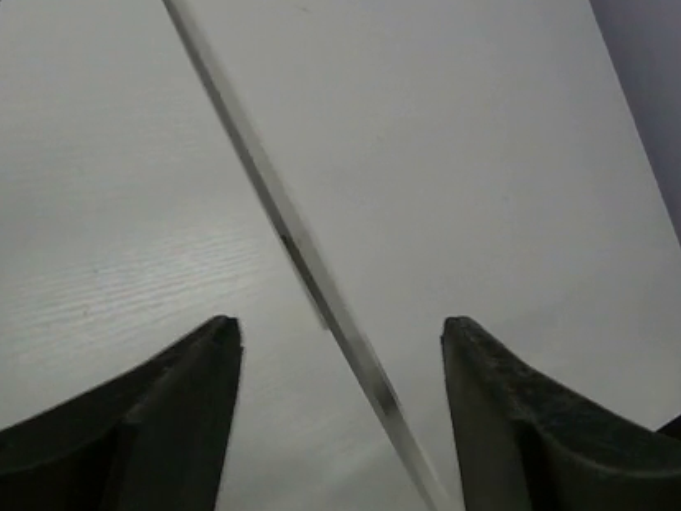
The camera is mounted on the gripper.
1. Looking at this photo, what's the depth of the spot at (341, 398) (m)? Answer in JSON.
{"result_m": 0.387}
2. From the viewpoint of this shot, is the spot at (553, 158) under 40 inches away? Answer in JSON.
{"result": true}
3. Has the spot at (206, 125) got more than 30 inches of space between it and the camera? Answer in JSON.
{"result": false}
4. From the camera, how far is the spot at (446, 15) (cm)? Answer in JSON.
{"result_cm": 55.7}
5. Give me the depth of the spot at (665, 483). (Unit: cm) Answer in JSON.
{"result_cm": 4.2}
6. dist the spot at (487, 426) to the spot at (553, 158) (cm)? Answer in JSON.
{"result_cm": 55.2}
